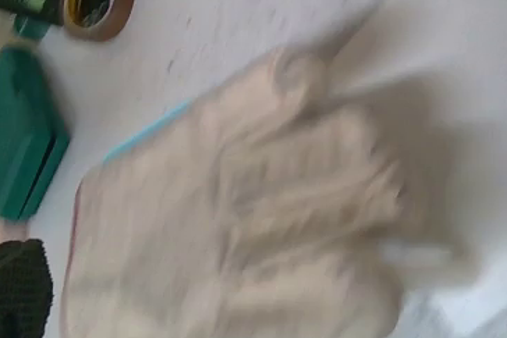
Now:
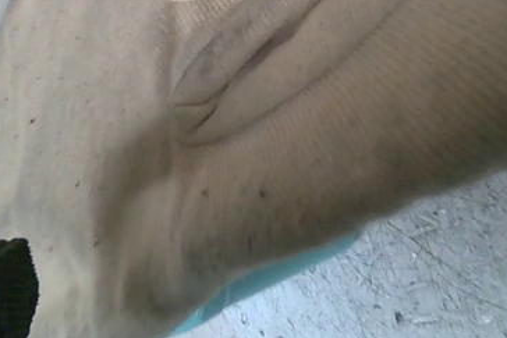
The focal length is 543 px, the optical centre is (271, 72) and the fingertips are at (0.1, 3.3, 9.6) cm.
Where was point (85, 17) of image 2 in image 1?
[182, 201]
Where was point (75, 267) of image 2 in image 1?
[156, 326]
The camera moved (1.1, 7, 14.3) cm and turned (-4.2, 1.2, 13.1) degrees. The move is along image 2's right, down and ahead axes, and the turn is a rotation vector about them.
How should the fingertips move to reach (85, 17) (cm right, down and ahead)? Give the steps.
In image 1: (182, 201)
Lens distortion: small
With the camera's turn undone = (182, 201) rotated by (4.2, -1.2, -13.1) degrees = (199, 178)
Parallax in y = 178 - 17 = 161 px
Pixels from centre = 178 - 72 = 106 px
Depth = (focal length × move down - pixels from centre × move ahead) / parallax = (543 × 7 - 106 × 14.3) / 161 = (3801 - 1515.8) / 161 = 2285.2 / 161 = 14.2 cm
Right of the camera = (x - centre x) × depth / focal length = (85 - 271) × 14.2 / 543 = -4.9 cm
Down from the camera = (y - centre y) × depth / focal length = (17 - 72) × 14.2 / 543 = -1.4 cm
Offset = (right, down, depth) - fingertips = (-4.9, -1.4, 14.2) - (0.1, 3.3, 9.6) = (-5.0, -4.7, 4.6) cm
If I closed now, would that point be between the fingertips? no
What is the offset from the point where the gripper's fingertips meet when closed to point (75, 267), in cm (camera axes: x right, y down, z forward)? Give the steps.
In image 1: (156, 326)
Lens distortion: small
With the camera's turn undone = (156, 326) rotated by (4.2, -1.2, -13.1) degrees = (203, 300)
Parallax in x = 203 - 75 = 128 px
Pixels from centre = 203 - 271 = -68 px
Depth = (focal length × move right - pixels from centre × move ahead) / parallax = (543 × 1.1 - (-68) × 14.3) / 128 = (597.3 - (-972.4)) / 128 = 1569.7 / 128 = 12.3 cm
Right of the camera = (x - centre x) × depth / focal length = (75 - 271) × 12.3 / 543 = -4.4 cm
Down from the camera = (y - centre y) × depth / focal length = (267 - 72) × 12.3 / 543 = 4.4 cm
Offset = (right, down, depth) - fingertips = (-4.4, 4.4, 12.3) - (0.1, 3.3, 9.6) = (-4.5, 1.1, 2.7) cm
If I closed now, would that point be between the fingertips? no
